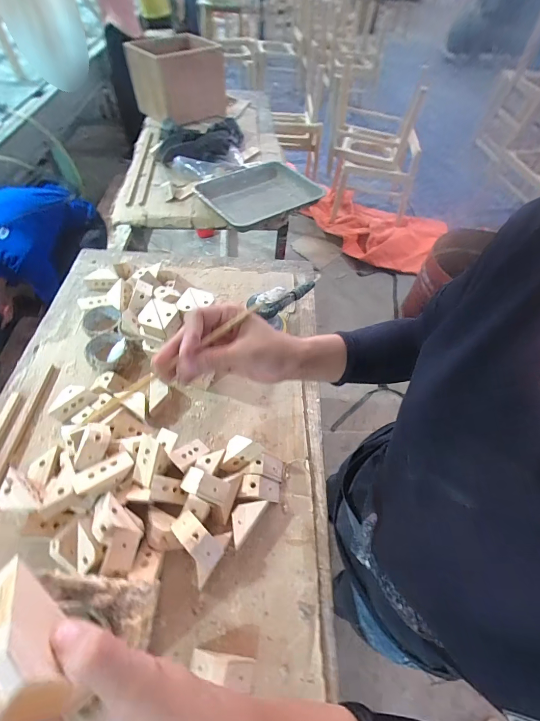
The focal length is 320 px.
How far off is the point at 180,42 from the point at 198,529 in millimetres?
1851

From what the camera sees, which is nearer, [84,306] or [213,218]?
[84,306]

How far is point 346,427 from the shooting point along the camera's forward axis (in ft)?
5.112

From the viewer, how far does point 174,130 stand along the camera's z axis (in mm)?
1353

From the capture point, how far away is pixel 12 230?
47.04 inches

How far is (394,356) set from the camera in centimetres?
40.1

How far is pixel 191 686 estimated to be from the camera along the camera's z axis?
0.187m

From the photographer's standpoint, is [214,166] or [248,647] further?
[214,166]

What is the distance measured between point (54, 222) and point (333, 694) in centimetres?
167.0

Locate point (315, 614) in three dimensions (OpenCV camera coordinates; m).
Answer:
(0.067, 0.372, 0.475)

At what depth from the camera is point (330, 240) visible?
2381 mm

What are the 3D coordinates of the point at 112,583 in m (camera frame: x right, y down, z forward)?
(-0.181, 0.256, 0.372)

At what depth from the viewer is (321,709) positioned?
9.53 inches

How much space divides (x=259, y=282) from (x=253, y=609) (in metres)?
0.699

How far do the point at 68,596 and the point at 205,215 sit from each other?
103.5 centimetres

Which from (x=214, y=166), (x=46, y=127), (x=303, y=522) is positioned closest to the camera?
(x=303, y=522)

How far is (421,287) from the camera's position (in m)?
1.797

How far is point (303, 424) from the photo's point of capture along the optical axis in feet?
2.108

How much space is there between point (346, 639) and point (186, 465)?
95.0cm

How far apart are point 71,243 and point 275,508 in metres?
1.404

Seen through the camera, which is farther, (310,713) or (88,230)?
(88,230)

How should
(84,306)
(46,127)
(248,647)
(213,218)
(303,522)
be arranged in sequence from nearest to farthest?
(248,647) < (303,522) < (84,306) < (213,218) < (46,127)

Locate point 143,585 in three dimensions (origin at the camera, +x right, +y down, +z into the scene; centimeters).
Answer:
(-14.8, 26.2, 37.7)
